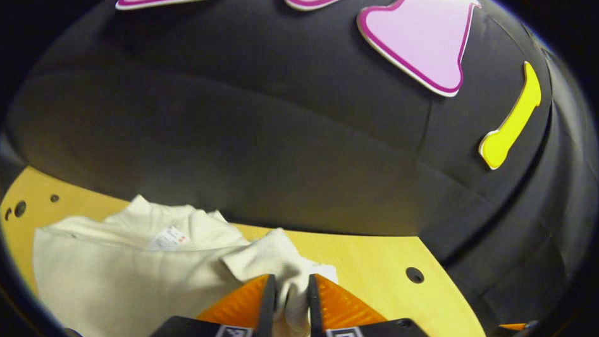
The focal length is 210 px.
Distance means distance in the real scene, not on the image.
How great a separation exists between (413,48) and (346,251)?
36.8cm

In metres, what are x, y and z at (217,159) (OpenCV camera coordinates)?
(-0.091, -0.012, 0.212)

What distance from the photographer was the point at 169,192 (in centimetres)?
24.3

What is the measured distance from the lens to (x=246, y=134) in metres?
0.193

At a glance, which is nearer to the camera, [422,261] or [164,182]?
[164,182]

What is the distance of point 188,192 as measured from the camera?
24.6cm

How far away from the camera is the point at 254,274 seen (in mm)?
130

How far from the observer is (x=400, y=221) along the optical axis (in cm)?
35.7

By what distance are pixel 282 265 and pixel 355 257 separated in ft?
0.812

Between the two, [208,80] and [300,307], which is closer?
[300,307]

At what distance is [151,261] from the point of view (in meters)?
0.154

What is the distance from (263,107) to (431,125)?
190mm

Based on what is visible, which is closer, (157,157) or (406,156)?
(157,157)

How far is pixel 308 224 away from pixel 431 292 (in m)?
0.311

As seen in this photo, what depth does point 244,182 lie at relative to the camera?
24.2 cm

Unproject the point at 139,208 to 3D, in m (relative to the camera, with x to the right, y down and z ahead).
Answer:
(-0.233, 0.059, 0.221)

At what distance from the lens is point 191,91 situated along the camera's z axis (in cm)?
15.2
